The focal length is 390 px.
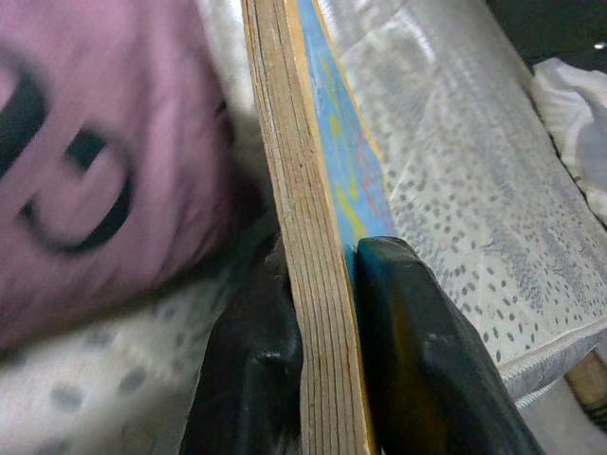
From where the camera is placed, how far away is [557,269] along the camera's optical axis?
340 millimetres

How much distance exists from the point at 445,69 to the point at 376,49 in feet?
0.439

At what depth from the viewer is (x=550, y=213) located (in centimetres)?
41.0

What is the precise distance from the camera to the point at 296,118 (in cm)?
7.7

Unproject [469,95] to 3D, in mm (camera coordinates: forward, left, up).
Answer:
(421, -178, 145)

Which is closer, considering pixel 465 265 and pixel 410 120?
pixel 465 265

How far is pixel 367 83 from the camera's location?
27.1cm

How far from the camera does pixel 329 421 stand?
62 millimetres

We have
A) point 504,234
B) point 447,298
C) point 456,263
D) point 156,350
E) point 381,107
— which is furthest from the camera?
point 504,234

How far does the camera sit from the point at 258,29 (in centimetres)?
8.4

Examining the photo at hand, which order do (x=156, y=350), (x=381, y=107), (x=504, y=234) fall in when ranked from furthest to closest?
(x=504, y=234) > (x=381, y=107) > (x=156, y=350)

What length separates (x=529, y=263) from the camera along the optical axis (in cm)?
30.3

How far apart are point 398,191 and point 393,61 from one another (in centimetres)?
14.9

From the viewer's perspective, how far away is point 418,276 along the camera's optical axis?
0.070m

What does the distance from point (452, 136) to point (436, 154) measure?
53 mm

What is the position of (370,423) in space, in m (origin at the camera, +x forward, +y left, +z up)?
(0.063, -0.010, -0.032)

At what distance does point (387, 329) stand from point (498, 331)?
0.645 ft

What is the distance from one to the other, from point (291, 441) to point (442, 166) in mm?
260

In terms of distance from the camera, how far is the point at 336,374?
62mm

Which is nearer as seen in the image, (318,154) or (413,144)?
(318,154)

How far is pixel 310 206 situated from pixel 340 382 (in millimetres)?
31

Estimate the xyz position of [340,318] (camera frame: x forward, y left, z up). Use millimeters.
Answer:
(65, -6, -15)
